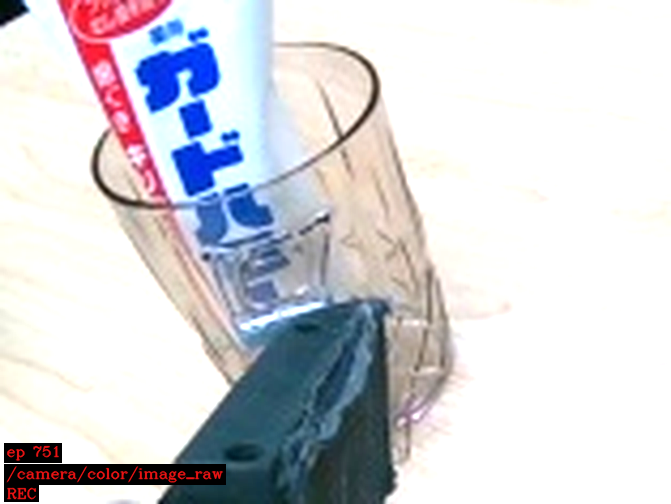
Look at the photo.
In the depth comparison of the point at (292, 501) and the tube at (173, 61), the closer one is the point at (292, 501).
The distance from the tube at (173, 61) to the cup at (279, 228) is 44 mm.
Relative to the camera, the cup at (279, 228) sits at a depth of 236 mm.
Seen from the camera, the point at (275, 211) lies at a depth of 233 mm.
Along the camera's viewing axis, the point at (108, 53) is 228 mm out.
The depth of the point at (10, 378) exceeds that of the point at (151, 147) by 138 mm.
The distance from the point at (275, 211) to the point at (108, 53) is 49 mm.
